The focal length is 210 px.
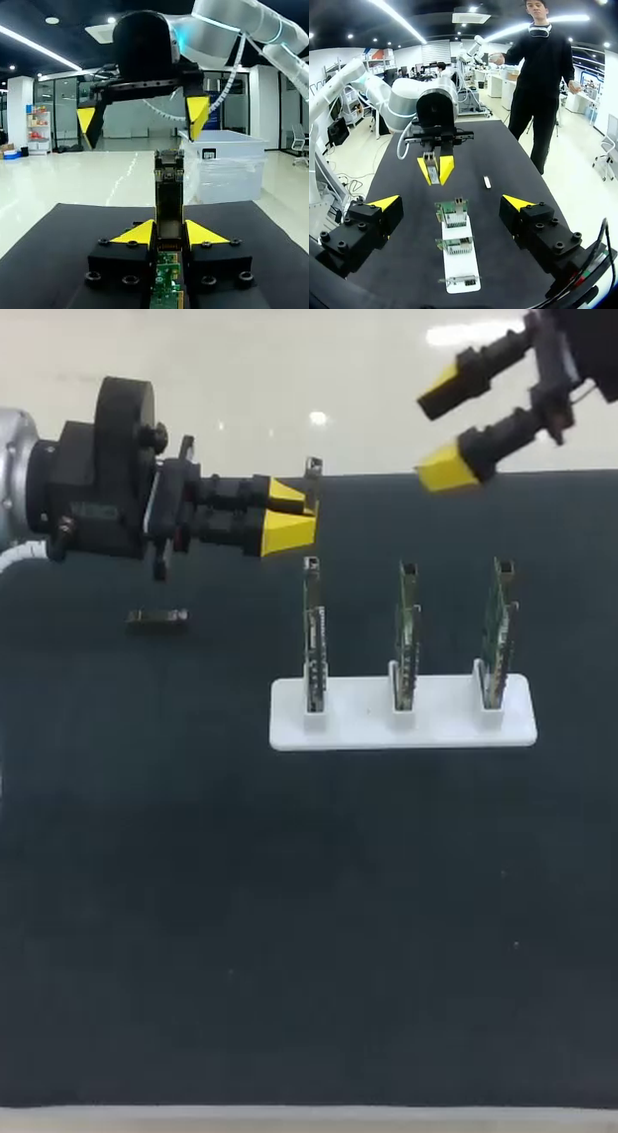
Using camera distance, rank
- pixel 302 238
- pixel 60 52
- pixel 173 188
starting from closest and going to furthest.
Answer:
1. pixel 173 188
2. pixel 302 238
3. pixel 60 52

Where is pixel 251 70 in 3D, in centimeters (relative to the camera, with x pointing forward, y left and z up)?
(493.7, -261.2, 229.1)

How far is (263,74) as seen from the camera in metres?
4.68

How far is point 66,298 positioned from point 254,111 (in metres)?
5.60

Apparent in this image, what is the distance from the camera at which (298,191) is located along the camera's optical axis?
260.9 centimetres

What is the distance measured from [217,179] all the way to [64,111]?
16.498 feet

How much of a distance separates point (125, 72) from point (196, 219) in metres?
0.48

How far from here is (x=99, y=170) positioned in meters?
4.03

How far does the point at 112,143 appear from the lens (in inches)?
222.47

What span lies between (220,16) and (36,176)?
4.12 meters

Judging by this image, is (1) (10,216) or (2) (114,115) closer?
(1) (10,216)

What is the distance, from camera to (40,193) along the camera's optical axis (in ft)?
9.19

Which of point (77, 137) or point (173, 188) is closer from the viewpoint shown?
point (173, 188)

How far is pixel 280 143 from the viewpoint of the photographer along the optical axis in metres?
5.03

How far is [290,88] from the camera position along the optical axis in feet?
14.56

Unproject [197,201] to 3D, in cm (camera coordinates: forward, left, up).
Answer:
(245.0, -51.4, -57.5)

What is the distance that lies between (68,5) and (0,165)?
4083mm

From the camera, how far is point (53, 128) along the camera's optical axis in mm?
5746

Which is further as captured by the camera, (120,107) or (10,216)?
(120,107)

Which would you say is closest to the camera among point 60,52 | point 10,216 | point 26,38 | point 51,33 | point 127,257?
point 127,257

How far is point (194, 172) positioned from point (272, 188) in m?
1.43

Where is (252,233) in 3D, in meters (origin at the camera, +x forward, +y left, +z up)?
(0.475, -0.249, -0.210)

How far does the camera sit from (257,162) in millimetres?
2361
